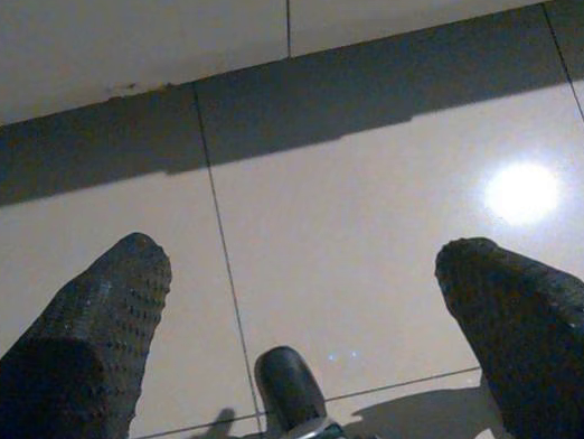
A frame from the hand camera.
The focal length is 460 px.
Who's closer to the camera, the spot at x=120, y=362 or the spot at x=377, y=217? the spot at x=120, y=362
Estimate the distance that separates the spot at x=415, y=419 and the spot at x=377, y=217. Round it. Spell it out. twenty-nine centimetres
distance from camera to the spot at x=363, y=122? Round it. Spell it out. seventy-one centimetres
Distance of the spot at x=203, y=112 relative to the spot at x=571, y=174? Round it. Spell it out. fifty-seven centimetres
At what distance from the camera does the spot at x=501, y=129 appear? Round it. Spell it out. seventy-one centimetres
